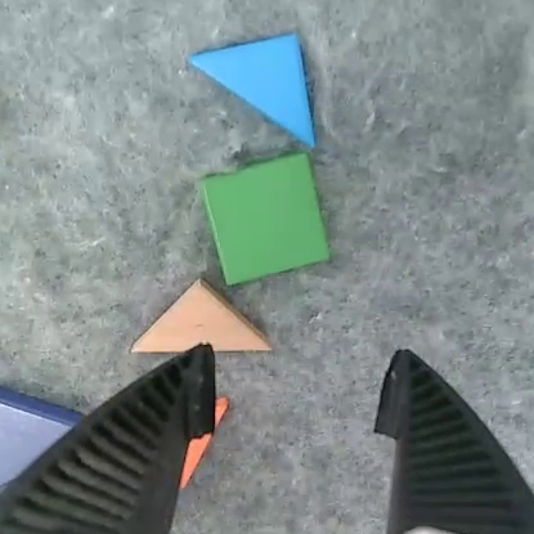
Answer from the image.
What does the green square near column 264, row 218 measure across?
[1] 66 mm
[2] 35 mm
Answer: 2
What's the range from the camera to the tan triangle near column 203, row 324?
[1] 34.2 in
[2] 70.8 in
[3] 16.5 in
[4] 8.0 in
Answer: 4
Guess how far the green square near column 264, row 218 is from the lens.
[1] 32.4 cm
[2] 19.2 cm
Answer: 2
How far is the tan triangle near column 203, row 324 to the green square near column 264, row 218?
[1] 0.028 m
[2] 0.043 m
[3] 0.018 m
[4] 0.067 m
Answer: 2
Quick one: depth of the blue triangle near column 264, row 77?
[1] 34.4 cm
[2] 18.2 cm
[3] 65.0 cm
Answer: 2
